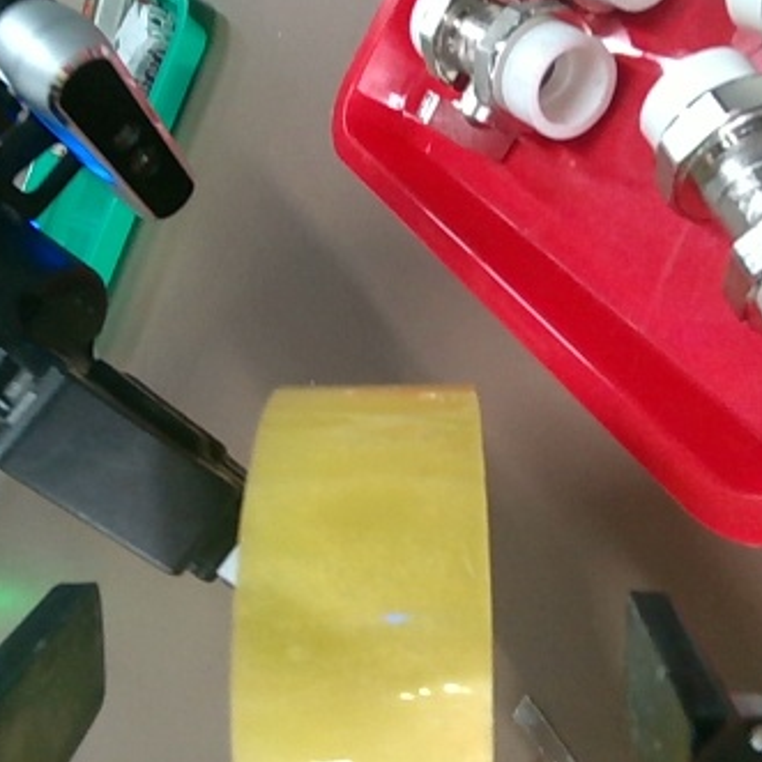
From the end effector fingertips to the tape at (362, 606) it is 0.004 meters.
